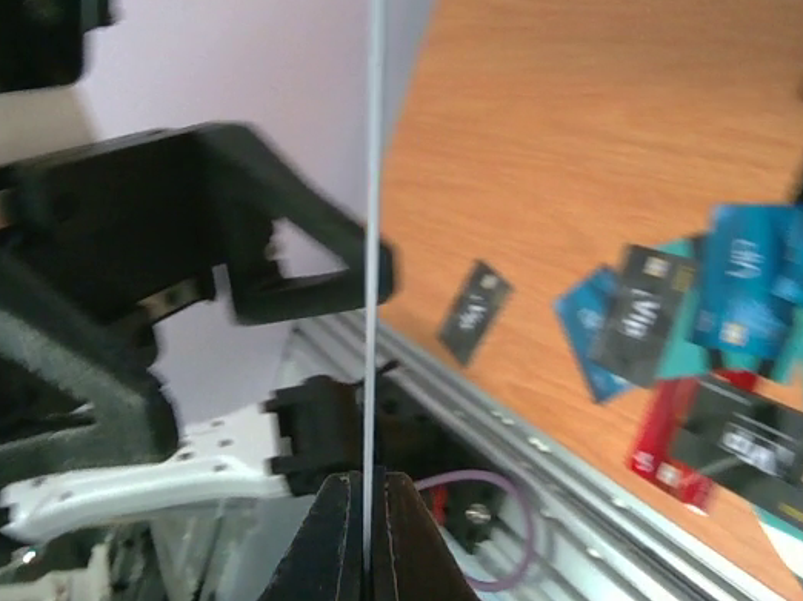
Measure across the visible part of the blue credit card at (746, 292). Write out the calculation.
Real size ≈ 8.4 cm
Edge pixels: (738, 353), (759, 207)
Size in the image = √((759 - 738)² + (353 - 207)²) = 148 px
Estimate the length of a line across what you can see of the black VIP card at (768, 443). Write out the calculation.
Real size ≈ 5.3 cm
Edge pixels: (744, 497), (786, 407)
Size in the image = √((786 - 744)² + (497 - 407)²) = 99 px
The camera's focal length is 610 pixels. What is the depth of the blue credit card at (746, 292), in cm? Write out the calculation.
Distance from the camera = focal length · real size / size in the image = 610 · 8.4 / 148 = 34.6 cm
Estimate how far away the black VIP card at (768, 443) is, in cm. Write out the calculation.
Distance from the camera = focal length · real size / size in the image = 610 · 5.3 / 99 = 32.7 cm
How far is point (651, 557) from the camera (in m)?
0.358
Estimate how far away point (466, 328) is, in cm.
52.8
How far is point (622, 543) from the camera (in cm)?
37.4
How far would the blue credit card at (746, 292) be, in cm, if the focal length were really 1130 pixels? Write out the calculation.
Distance from the camera = focal length · real size / size in the image = 1130 · 8.4 / 148 = 64.1 cm
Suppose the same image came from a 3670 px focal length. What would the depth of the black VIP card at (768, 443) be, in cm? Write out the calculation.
Distance from the camera = focal length · real size / size in the image = 3670 · 5.3 / 99 = 196.5 cm
